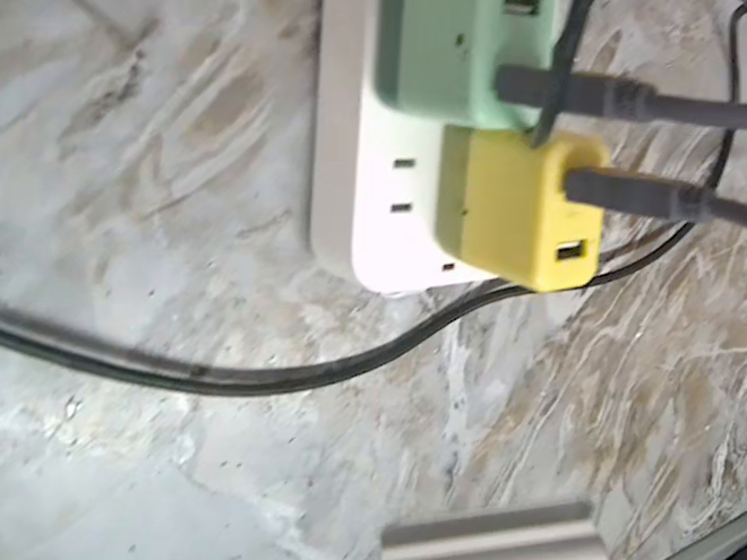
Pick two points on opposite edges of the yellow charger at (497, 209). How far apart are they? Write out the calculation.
True span ≈ 5.1 cm
Edges: (437, 206), (603, 215)
Span in pixels = √((603 - 437)² + (215 - 206)²) = 166 px
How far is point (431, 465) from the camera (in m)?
0.295
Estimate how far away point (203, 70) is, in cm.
21.5
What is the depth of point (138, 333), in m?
0.217
